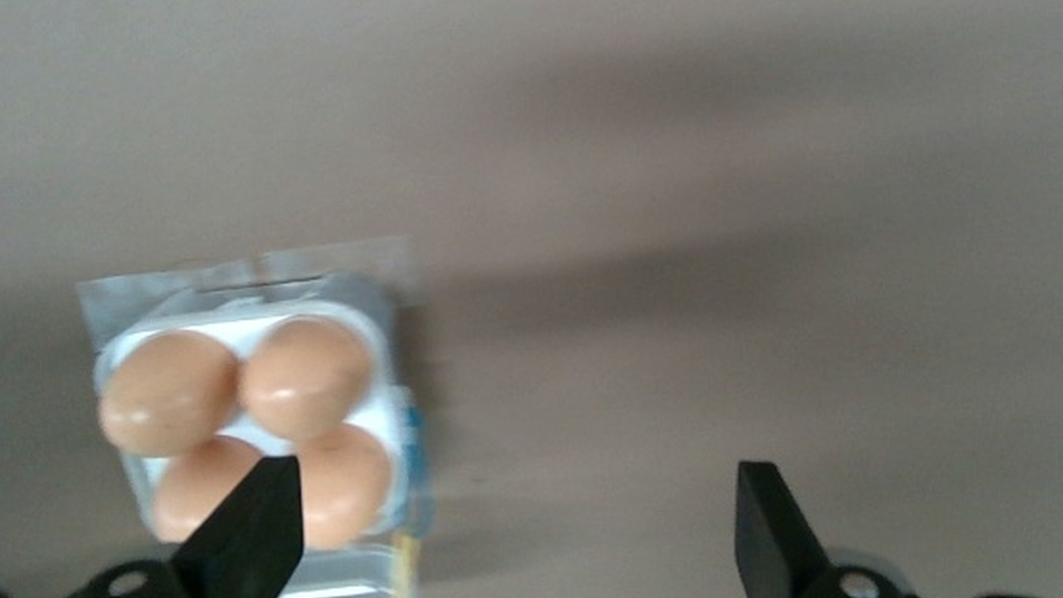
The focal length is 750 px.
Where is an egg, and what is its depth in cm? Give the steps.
Position in the image: (171, 395)
Opposite edges: (167, 332), (167, 455)
Size in pixels = 455 - 332 = 123 px
Actual size ≈ 4.2 cm
Depth = focal length × actual size / size in pixels = 750 × 4.2 / 123 = 25.6 cm
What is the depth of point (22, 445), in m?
0.308
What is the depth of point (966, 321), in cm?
31.1
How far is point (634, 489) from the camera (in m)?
0.329
